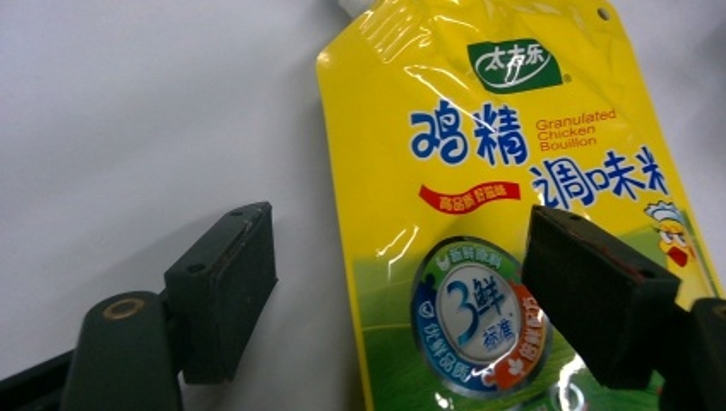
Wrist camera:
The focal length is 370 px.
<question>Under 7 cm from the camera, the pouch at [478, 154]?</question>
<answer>no</answer>
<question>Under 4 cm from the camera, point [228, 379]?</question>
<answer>no</answer>
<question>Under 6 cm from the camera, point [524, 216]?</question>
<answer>no</answer>
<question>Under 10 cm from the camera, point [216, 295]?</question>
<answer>yes</answer>
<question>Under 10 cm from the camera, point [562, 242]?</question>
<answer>yes</answer>
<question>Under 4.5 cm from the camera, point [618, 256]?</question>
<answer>no</answer>
